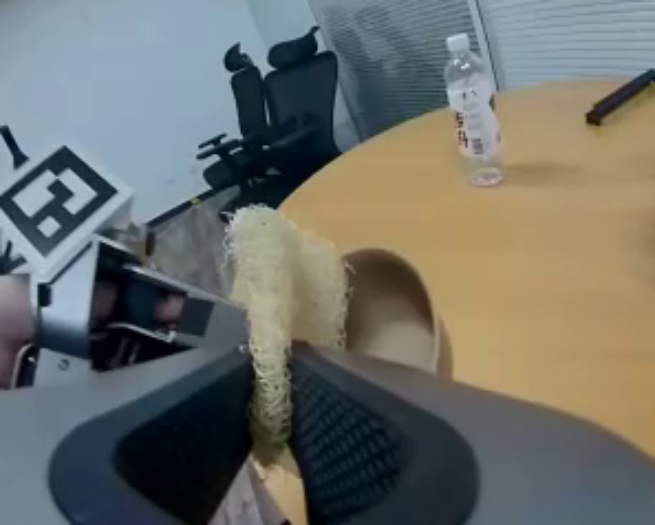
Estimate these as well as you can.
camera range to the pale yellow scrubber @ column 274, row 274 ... 0.11 m.
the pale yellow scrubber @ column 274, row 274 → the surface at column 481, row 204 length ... 0.44 m.
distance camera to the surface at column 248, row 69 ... 2.09 m.
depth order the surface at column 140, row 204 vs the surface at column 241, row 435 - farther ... The surface at column 140, row 204.
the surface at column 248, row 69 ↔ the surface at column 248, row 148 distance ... 0.80 m.
